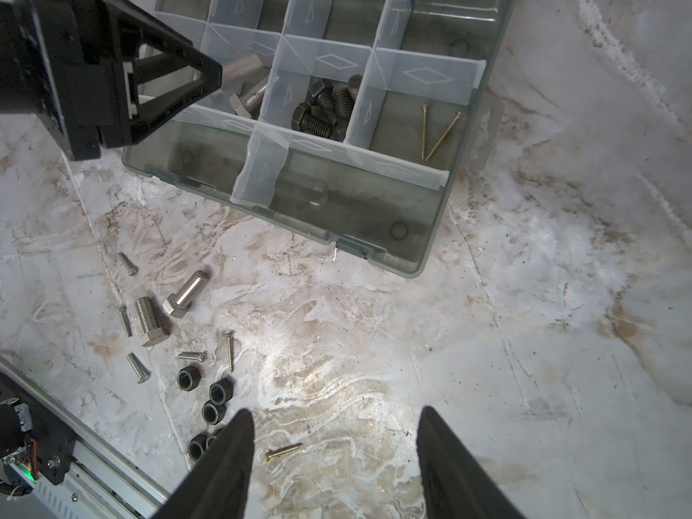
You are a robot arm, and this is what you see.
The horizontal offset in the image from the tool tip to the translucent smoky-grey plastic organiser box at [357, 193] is 2 cm right.
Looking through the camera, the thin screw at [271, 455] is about 28 cm away.
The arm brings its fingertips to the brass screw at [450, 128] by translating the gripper 9 cm right, 7 cm up and 18 cm forward.
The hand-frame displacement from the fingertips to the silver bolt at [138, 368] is 23 cm left, 17 cm down and 19 cm forward.
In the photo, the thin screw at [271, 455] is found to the left of the gripper.
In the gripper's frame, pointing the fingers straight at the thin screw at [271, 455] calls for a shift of 6 cm left and 20 cm down.
